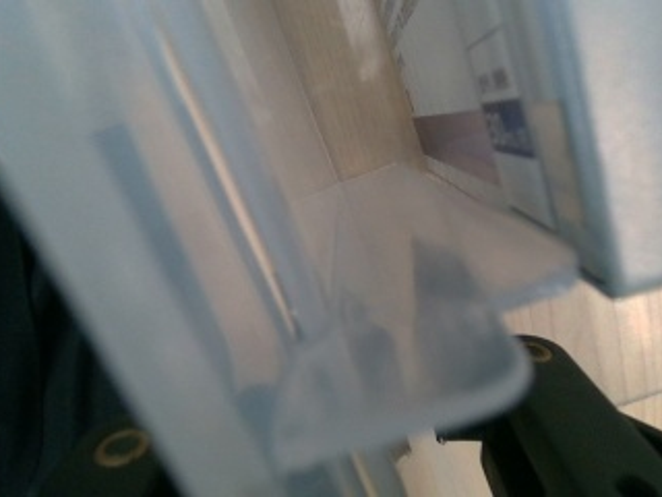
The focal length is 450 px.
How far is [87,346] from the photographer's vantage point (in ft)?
0.648

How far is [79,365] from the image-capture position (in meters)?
0.199

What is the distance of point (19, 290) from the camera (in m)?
0.181

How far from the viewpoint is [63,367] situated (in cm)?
19.8

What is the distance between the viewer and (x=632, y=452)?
56 mm

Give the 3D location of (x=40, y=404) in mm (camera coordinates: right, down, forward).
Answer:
(-127, 68, 199)

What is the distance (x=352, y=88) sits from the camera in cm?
11.2

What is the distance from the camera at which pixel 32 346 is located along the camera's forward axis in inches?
7.48

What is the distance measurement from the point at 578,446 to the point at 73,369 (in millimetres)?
205

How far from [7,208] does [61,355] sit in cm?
6.6

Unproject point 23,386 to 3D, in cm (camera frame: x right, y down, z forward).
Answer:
(-13.0, 5.8, 19.3)

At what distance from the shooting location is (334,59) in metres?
0.110

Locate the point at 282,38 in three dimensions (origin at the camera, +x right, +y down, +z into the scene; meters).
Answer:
(-0.012, -0.051, 0.109)

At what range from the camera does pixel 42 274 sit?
18.5 centimetres
